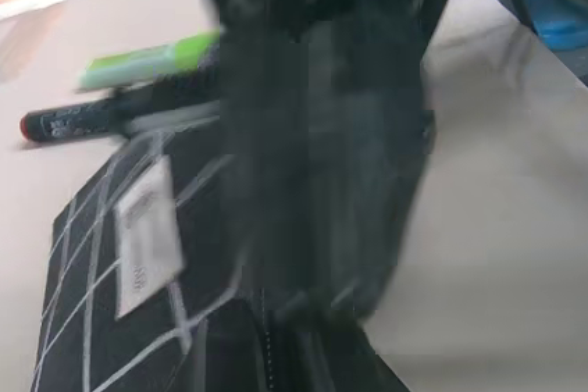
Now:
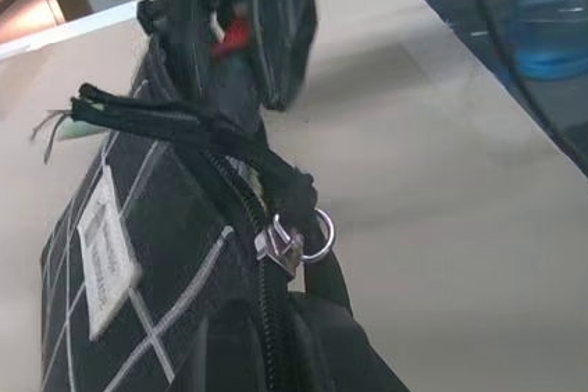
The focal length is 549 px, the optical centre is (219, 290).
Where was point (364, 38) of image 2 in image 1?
out of view
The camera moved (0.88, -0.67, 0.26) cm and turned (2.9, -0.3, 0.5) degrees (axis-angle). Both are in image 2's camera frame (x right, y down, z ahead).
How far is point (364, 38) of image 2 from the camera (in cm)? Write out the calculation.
Same point in image 1: out of view, so can't triangulate
Depth ~ 38.3 cm
